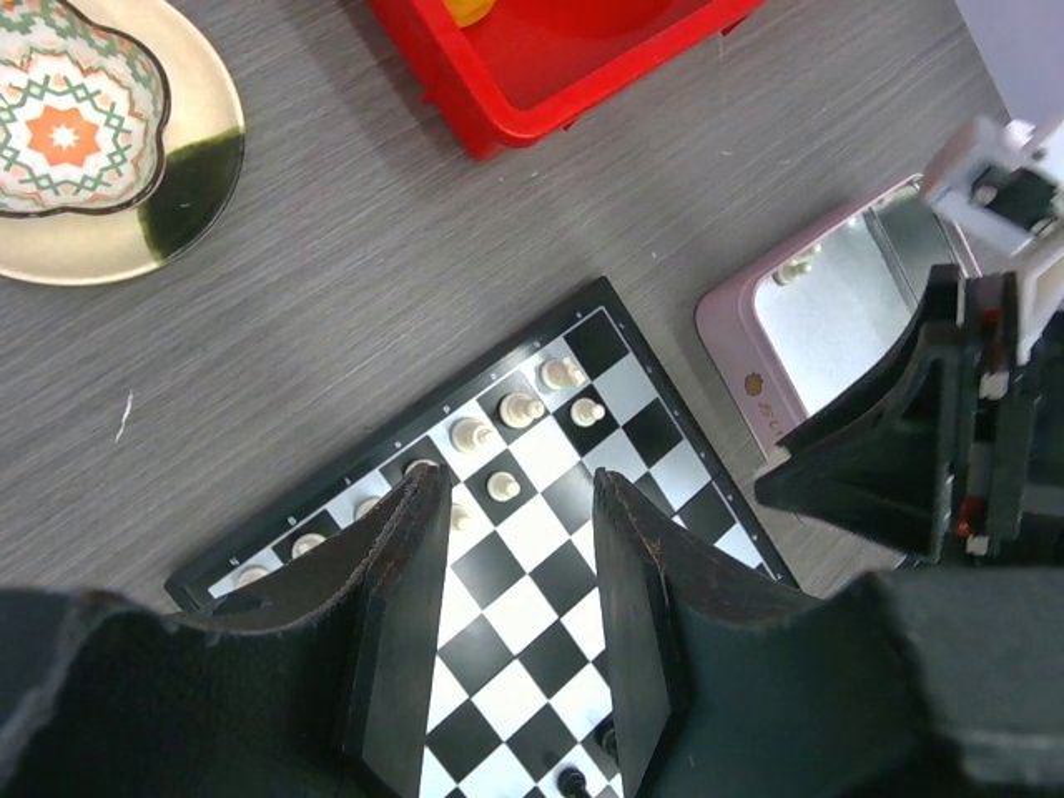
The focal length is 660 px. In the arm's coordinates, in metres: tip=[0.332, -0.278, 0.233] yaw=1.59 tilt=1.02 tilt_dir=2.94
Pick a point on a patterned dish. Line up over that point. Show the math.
Patterned dish: at (83, 90)
Spot straight below the gripper: (389, 477)
Offset right in the image ≈ -0.148 m
Offset up in the image ≈ 0.179 m
Image right, in the arm's axes = (cos(yaw), sin(yaw)) = (cos(1.59), sin(1.59)) = (-0.019, 1.000)
Image up, in the arm's axes = (-sin(yaw), cos(yaw)) = (-1.000, -0.019)
Move = offset right × image right + offset up × image up = -0.148 × (-0.019, 1.000) + 0.179 × (-1.000, -0.019) = (-0.176, -0.151) m
Goal = tip + move = (0.332, -0.278) + (-0.176, -0.151) = (0.156, -0.429) m
Distance to move = √((-0.176)² + (-0.151)²) = 0.232 m
Lined up already (within 0.02 m)? 0.232 ≥ 0.02, so no
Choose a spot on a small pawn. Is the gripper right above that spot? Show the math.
Small pawn: at (519, 408)
Spot straight below the gripper: (389, 477)
Offset right in the image ≈ 0.065 m
Offset up in the image ≈ 0.037 m
Image right, in the arm's axes = (cos(yaw), sin(yaw)) = (cos(1.59), sin(1.59)) = (-0.019, 1.000)
Image up, in the arm's axes = (-sin(yaw), cos(yaw)) = (-1.000, -0.019)
Move = offset right × image right + offset up × image up = 0.065 × (-0.019, 1.000) + 0.037 × (-1.000, -0.019) = (-0.038, 0.064) m
Goal = tip + move = (0.332, -0.278) + (-0.038, 0.064) = (0.294, -0.214) m
Distance to move = √((-0.038)² + 0.064²) = 0.074 m
Lined up (within 0.02 m)? 0.074 ≥ 0.02, so no
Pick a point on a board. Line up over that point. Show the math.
Board: at (519, 707)
Spot straight below the gripper: (389, 477)
Offset right in the image ≈ 0.070 m
Offset up in the image ≈ -0.124 m
Image right, in the arm's axes = (cos(yaw), sin(yaw)) = (cos(1.59), sin(1.59)) = (-0.019, 1.000)
Image up, in the arm's axes = (-sin(yaw), cos(yaw)) = (-1.000, -0.019)
Move = offset right × image right + offset up × image up = 0.070 × (-0.019, 1.000) + (-0.124) × (-1.000, -0.019) = (0.123, 0.072) m
Goal = tip + move = (0.332, -0.278) + (0.123, 0.072) = (0.455, -0.206) m
Distance to move = √(0.123² + 0.072²) = 0.143 m
Lined up already (within 0.02 m)? 0.143 ≥ 0.02, so no
